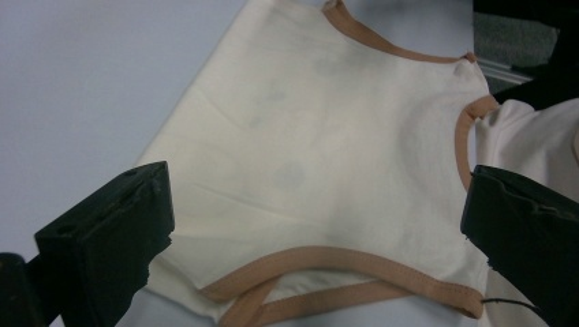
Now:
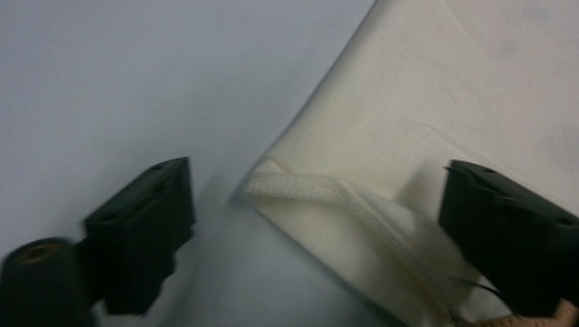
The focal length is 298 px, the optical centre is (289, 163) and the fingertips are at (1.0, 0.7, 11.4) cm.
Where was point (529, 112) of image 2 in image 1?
[265, 159]
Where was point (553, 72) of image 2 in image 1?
[283, 131]
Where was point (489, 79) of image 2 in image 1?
[240, 145]
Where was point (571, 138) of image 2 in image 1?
[290, 169]
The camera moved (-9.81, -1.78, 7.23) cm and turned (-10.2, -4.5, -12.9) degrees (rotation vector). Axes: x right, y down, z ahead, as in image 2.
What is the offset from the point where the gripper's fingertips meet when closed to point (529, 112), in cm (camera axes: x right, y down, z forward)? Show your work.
Match in image 1: (265, 159)
Lens distortion: small
Corrected for the turn = (265, 159) rotated by (10.2, 4.5, 12.9) degrees = (296, 103)
Shift in x = 296 - 529 = -233 px
Pixels from centre = 296 - 289 = 7 px
Depth = (focal length × move right - pixels from centre × move ahead) / shift = (298 × (-9.81) - 7 × 7.23) / (-233) = (-2923.38 - 50.61) / (-233) = -2973.99 / (-233) = 12.8 cm
Right of the camera = (x - centre x) × depth / focal length = (529 - 289) × 12.8 / 298 = 10.3 cm
Down from the camera = (y - centre y) × depth / focal length = (112 - 163) × 12.8 / 298 = -2.2 cm
Offset = (right, down, depth) - fingertips = (10.3, -2.2, 12.8) - (1.0, 0.7, 11.4) = (9.3, -2.9, 1.4) cm
Between the fingers? no
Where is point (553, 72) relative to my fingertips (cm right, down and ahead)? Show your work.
Match in image 1: (283, 131)
Lens distortion: small
Corrected for the turn = (283, 131) rotated by (10.2, 4.5, 12.9) degrees = (320, 78)
Shift in x = 320 - 553 = -233 px
Pixels from centre = 320 - 289 = 31 px
Depth = (focal length × move right - pixels from centre × move ahead) / shift = (298 × (-9.81) - 31 × 7.23) / (-233) = (-2923.38 - 224.13) / (-233) = -3147.51 / (-233) = 13.5 cm
Right of the camera ≈ 12.1 cm
Down from the camera ≈ -4.2 cm
Offset = (right, down, depth) - fingertips = (12.1, -4.2, 13.5) - (1.0, 0.7, 11.4) = (11.1, -4.9, 2.1) cm
Between the fingers? no
